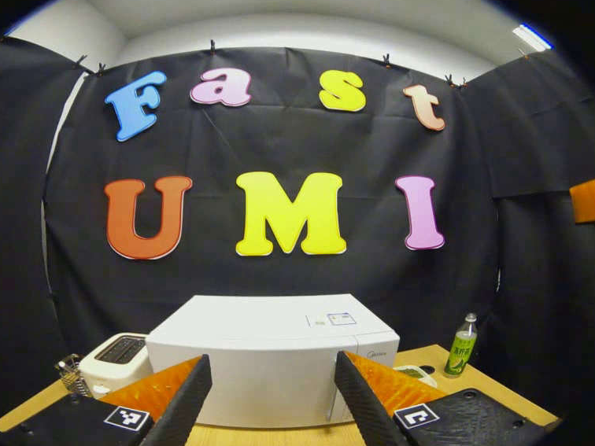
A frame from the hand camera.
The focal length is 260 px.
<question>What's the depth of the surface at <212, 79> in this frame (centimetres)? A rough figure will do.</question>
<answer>78 centimetres</answer>
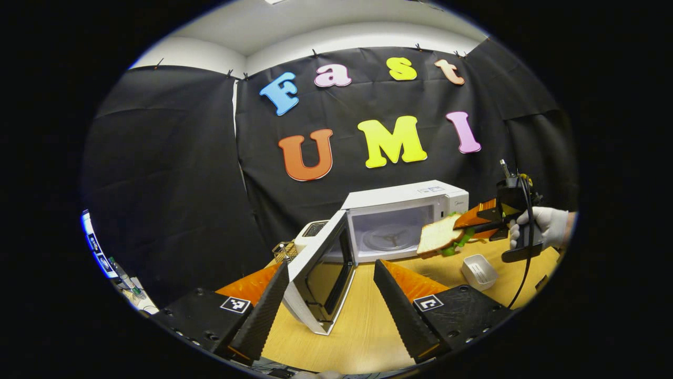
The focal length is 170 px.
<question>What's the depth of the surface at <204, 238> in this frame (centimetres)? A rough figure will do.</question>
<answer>62 centimetres</answer>
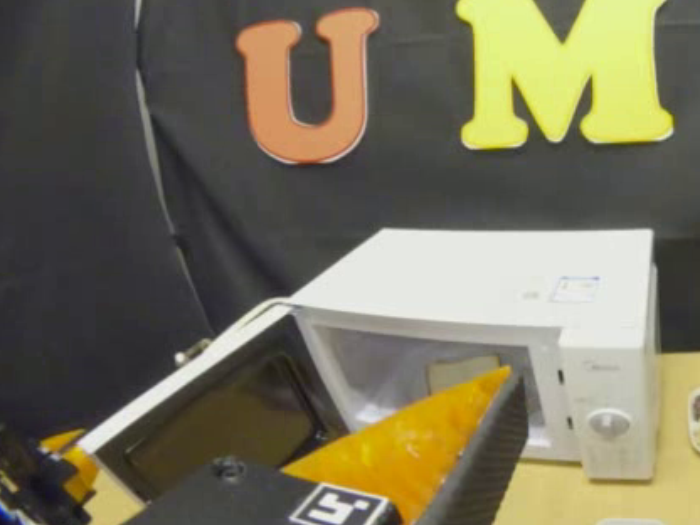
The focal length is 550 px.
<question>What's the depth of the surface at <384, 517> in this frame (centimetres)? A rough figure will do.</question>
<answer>9 centimetres</answer>
